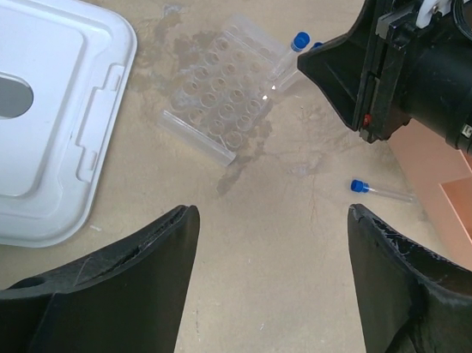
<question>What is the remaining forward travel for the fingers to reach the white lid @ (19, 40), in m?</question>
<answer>roughly 0.189 metres</answer>
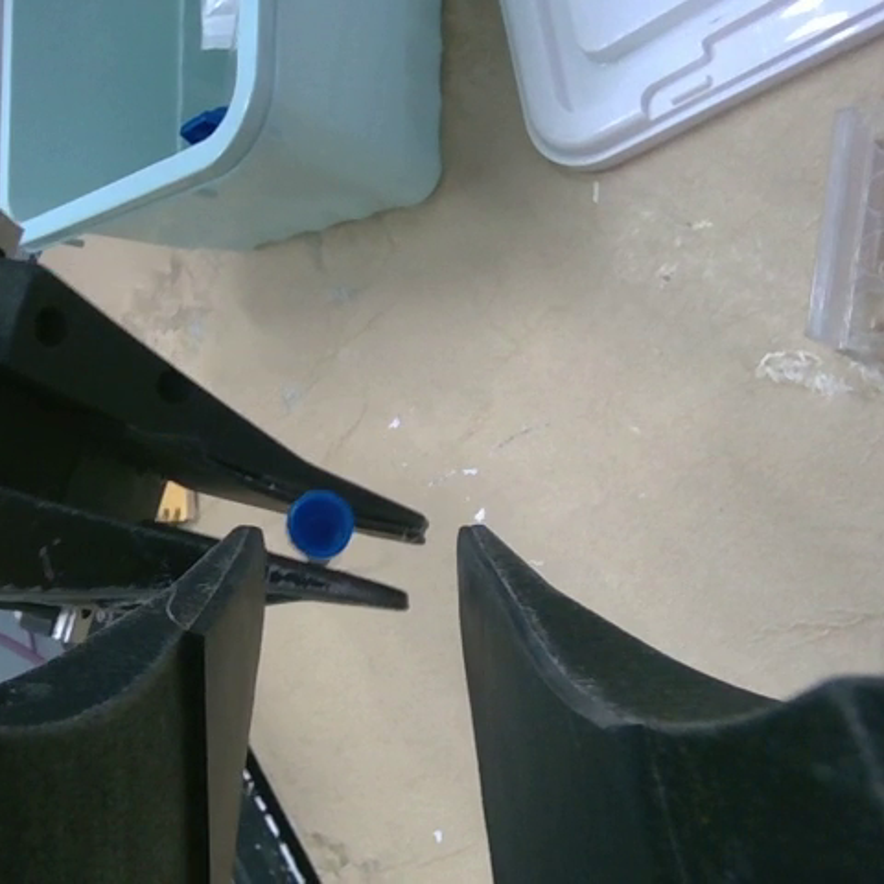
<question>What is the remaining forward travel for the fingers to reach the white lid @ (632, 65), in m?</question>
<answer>roughly 0.247 metres</answer>
